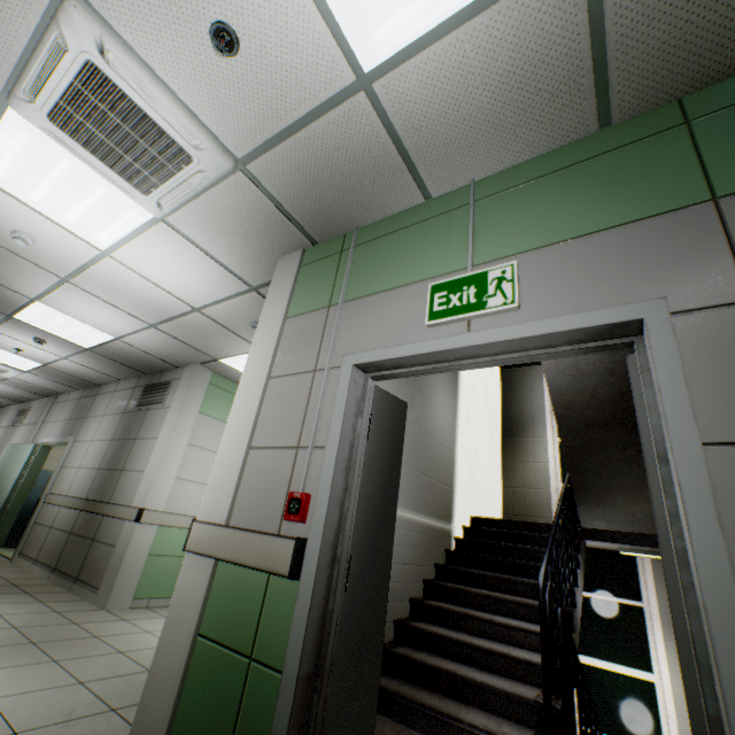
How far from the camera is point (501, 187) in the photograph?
7.07 ft

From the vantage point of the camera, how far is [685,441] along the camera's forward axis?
3.89 ft

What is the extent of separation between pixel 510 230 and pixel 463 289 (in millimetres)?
427

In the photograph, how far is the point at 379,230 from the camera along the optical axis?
8.64 ft

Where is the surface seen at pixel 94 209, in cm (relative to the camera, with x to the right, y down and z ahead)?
(-223, -129, 300)

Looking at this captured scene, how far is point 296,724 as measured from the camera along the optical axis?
4.96ft

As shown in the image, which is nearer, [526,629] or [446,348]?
[446,348]

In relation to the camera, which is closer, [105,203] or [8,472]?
[105,203]

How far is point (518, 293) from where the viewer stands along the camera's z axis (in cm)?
177

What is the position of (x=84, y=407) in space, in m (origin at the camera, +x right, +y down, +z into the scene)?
(-5.90, 0.83, 7.66)

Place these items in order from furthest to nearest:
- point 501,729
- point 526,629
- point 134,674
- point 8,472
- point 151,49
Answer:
point 8,472, point 526,629, point 134,674, point 501,729, point 151,49

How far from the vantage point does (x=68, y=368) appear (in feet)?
22.6

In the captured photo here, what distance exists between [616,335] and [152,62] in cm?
267

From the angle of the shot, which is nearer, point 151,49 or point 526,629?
point 151,49

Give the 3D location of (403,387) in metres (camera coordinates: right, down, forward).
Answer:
(0.43, 0.24, 4.39)

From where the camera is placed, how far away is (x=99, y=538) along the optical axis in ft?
16.9

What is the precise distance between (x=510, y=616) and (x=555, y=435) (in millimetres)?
4489

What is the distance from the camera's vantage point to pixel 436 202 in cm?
242

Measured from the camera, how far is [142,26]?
1810 mm

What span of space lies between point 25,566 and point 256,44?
8075 mm

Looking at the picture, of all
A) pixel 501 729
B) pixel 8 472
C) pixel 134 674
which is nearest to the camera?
pixel 501 729

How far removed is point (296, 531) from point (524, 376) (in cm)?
722

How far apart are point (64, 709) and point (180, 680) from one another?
110 cm
